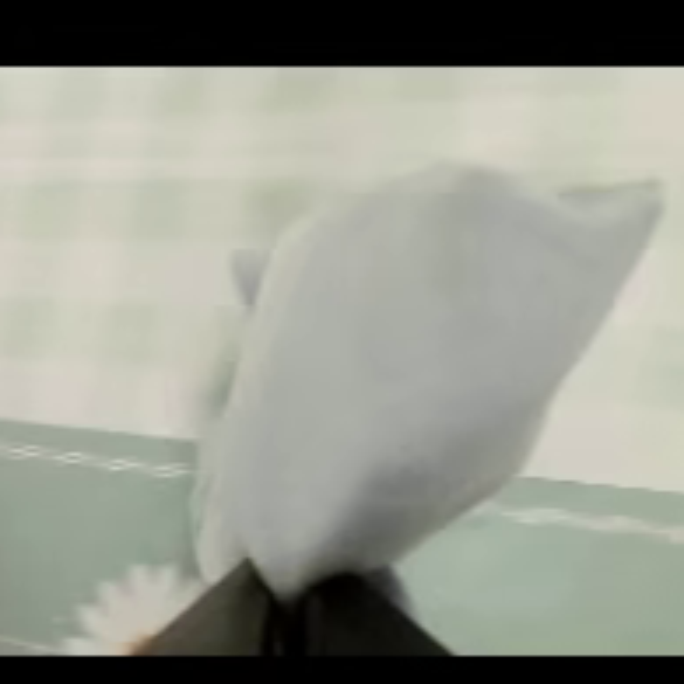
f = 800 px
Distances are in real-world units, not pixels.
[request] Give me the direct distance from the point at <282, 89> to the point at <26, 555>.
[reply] 314 mm
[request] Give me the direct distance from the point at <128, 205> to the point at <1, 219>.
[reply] 99 mm
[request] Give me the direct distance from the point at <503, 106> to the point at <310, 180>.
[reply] 109 mm
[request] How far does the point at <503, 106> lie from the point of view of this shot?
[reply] 434 mm
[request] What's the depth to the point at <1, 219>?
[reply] 534 mm
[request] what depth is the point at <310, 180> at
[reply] 465 mm
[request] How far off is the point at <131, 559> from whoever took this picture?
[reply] 443 mm
